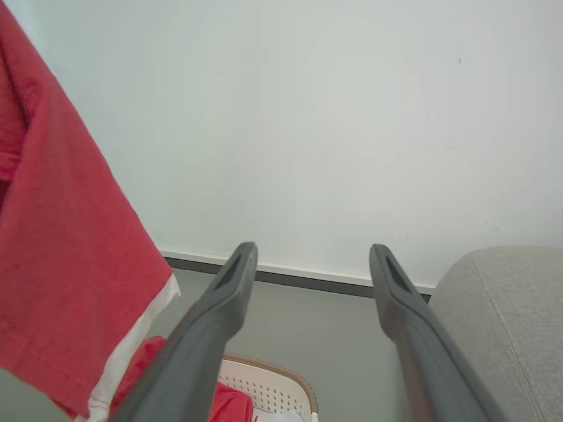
[request] When you look at this photo, can you tell me which of the two, the spot at (325, 315) or the white perforated basket @ (280, 378), is positioned farther away from the camera that took it? Return JSON.
[reply] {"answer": "spot at (325, 315)"}
[request] Report the depth value at the spot at (283, 342). Report lengths in inches. Return JSON.
[reply] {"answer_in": 26.7}
[request] How far is the spot at (99, 107) from where the picture was taken in inches? Return JSON.
[reply] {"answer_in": 32.6}
[request] From the camera's point of view, is the spot at (135, 148) more than 20 in away? Return JSON.
[reply] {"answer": true}
[request] How far does the spot at (209, 60) lie from the point of view of this shot in inches? Return JSON.
[reply] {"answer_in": 26.8}
[request] Estimate how far from the lens the spot at (258, 336) is. Report lengths in inches. Return JSON.
[reply] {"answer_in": 27.7}
[request] Find the depth of the spot at (414, 162). Report lengths in inches. Return JSON.
[reply] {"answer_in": 24.1}
[request] Taking depth into account, what's the distance between the spot at (99, 107) and the white perforated basket @ (280, 378) in inches? Return JSON.
[reply] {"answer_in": 32.0}
